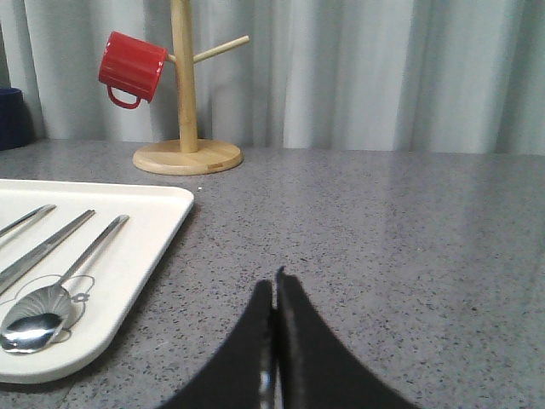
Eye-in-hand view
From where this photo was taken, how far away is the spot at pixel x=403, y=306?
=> That's 28.5 cm.
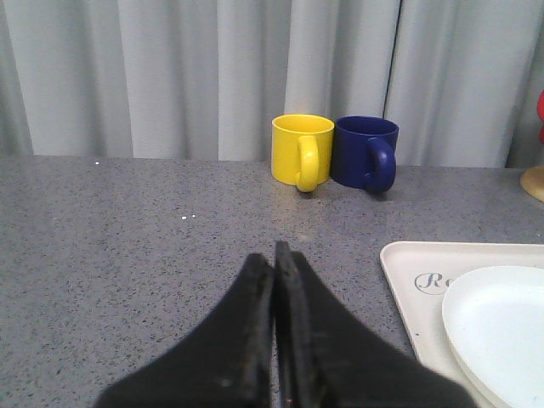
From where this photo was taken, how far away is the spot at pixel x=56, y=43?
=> That's 60.6 cm.
